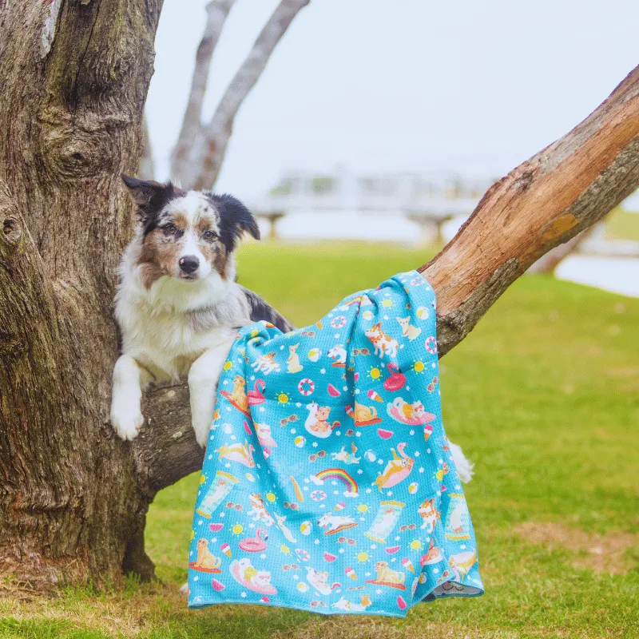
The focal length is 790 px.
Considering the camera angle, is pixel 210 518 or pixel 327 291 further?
pixel 327 291

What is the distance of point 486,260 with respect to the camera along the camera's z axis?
3.59 metres

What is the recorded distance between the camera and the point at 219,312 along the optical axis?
3906 millimetres

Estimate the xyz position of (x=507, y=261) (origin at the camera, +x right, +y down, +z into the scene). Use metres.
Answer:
(0.86, -0.26, 3.61)

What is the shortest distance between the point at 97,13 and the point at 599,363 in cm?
950

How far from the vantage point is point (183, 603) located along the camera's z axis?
13.4 ft

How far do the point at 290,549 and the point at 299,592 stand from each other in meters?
0.19

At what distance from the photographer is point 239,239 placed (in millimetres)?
4059

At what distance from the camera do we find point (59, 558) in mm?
3816

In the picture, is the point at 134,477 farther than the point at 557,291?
No

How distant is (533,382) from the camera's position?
34.0 ft

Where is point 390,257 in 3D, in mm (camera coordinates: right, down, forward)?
(1648, -1427, 18203)

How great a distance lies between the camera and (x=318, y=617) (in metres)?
3.93

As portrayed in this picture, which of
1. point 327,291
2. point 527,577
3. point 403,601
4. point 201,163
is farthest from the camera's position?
point 327,291

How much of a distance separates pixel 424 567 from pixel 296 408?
2.82 feet

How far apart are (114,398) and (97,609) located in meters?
0.98

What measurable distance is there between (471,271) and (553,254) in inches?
556

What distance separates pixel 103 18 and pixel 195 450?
204cm

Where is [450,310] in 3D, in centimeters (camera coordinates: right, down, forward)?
(59, -4, 357)

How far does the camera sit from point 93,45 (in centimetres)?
354

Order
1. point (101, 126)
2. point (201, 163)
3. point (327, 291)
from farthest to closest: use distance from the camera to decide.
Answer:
point (327, 291) > point (201, 163) > point (101, 126)

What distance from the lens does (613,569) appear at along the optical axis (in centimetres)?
523

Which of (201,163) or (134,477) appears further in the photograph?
(201,163)
